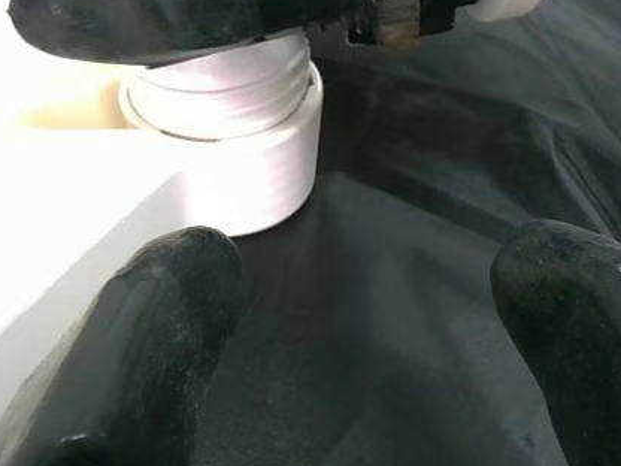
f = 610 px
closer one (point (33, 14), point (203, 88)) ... point (33, 14)
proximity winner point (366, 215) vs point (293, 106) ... point (293, 106)
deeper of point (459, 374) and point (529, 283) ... point (459, 374)
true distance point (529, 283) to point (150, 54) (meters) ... 0.072
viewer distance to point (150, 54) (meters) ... 0.103
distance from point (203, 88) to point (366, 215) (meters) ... 0.059
